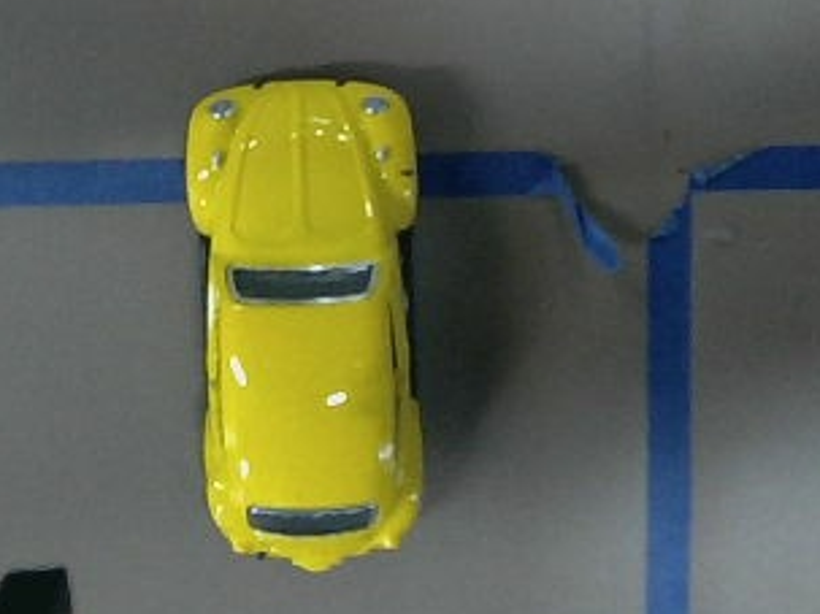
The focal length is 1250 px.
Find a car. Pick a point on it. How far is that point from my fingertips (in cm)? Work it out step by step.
Where the fingertips would meet: pixel (460, 584), depth ≈ 16.0 cm
Car: pixel (299, 169), depth ≈ 25.4 cm
Ahead = object depth - fingertip depth = 25.4 - 16.0 = 9.4 cm
Right of the fingertips ≈ -2.6 cm
Down from the fingertips ≈ -5.0 cm
Total distance = √(ahead² + right² + down²) = √(9.4² + (-2.6)² + (-5.0)²) = 11.0 cm
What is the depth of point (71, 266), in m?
0.281
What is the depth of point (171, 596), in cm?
29.2
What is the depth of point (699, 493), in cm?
29.0
